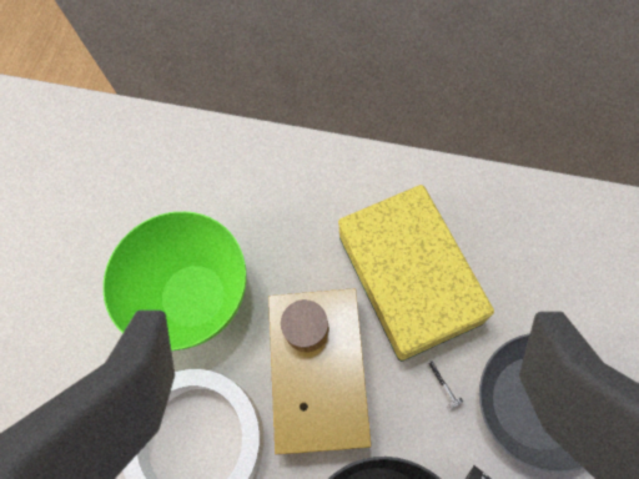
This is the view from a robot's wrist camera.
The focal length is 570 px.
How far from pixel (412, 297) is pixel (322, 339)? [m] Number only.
0.074

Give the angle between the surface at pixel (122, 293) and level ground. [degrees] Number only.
67

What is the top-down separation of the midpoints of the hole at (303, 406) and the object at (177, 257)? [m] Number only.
0.130

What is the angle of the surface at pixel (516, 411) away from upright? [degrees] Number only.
90

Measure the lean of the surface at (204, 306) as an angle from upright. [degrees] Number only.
90

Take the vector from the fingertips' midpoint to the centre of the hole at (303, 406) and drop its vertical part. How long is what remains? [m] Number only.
0.035

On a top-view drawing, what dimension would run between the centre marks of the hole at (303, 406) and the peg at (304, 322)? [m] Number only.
0.054

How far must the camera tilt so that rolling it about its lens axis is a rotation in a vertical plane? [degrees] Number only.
69

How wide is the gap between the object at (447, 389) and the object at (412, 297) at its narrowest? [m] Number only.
0.009

